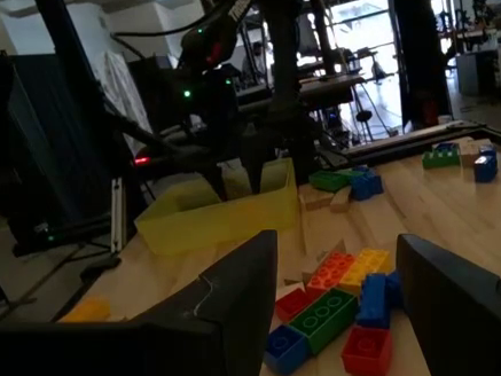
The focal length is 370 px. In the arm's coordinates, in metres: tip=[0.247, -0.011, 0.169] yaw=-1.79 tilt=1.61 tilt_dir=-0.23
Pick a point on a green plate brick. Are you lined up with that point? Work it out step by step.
Green plate brick: at (323, 319)
Spot straight below the gripper: below the image
Error right in the image ≈ -0.039 m
Error up in the image ≈ 0.182 m
Image right, in the arm's axes = (cos(yaw), sin(yaw)) = (cos(-1.79), sin(-1.79)) = (-0.217, -0.976)
Image up, in the arm's axes = (-sin(yaw), cos(yaw)) = (0.976, -0.217)
Move = error right × image right + error up × image up = -0.039 × (-0.217, -0.976) + 0.182 × (0.976, -0.217) = (0.186, -0.001) m
New position = tip + move = (0.247, -0.011) + (0.186, -0.001) = (0.433, -0.012) m
Distance to move = √(0.186² + (-0.001)²) = 0.186 m
Lined up (within 0.02 m)? 0.186 ≥ 0.02, so no
